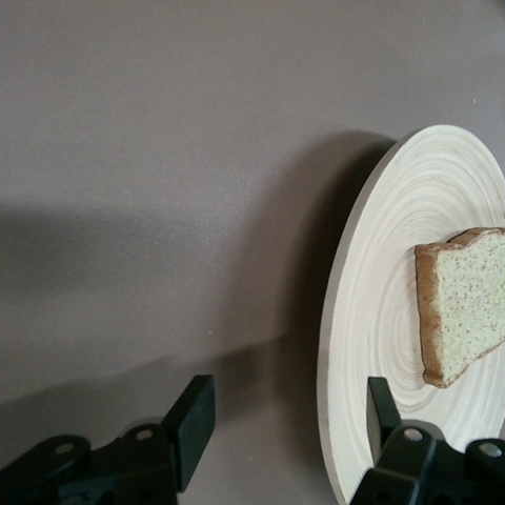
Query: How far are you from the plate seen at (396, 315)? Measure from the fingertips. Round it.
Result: I estimate 0.16 m.
